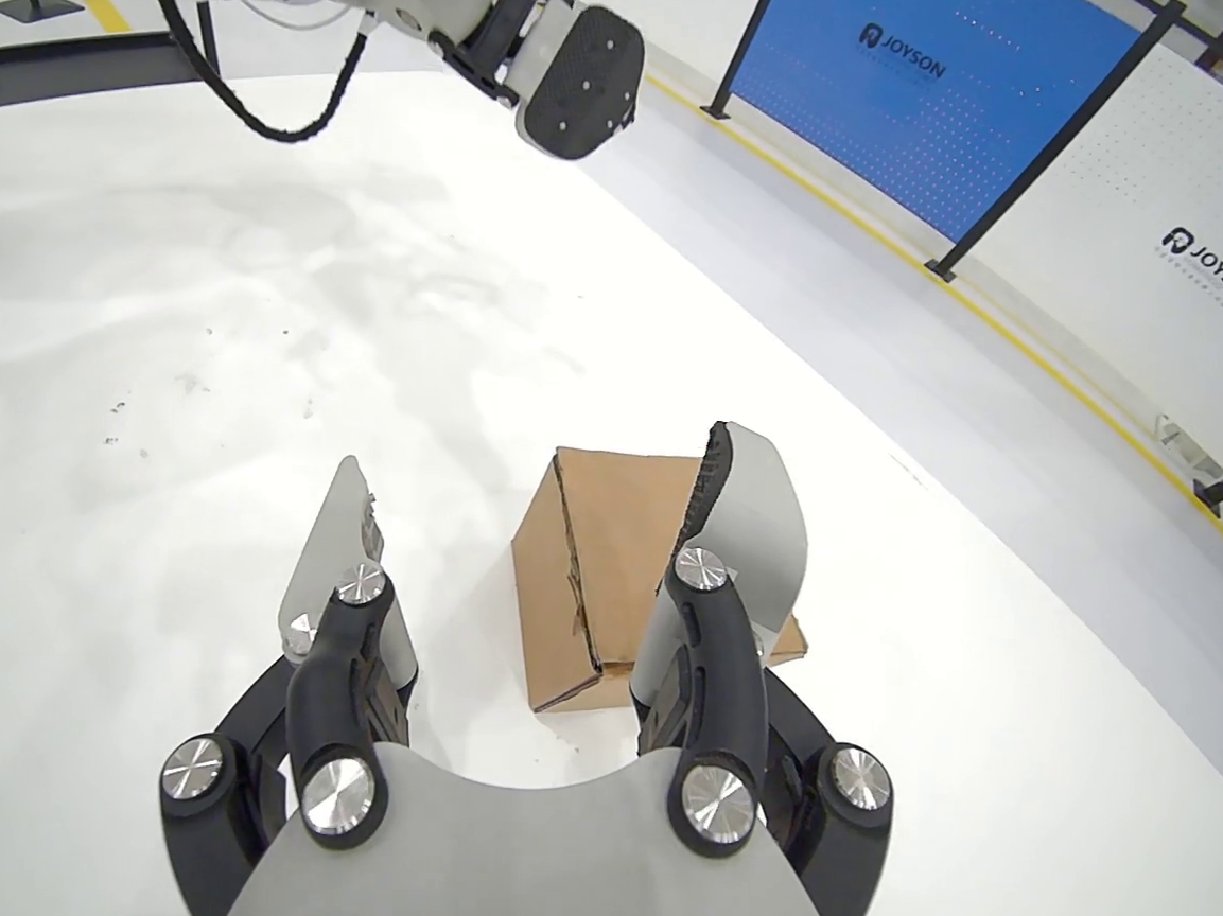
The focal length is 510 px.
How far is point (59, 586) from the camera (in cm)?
20.7
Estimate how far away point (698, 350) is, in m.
0.38
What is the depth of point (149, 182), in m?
0.35
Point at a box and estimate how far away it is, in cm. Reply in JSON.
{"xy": [595, 536], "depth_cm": 17.8}
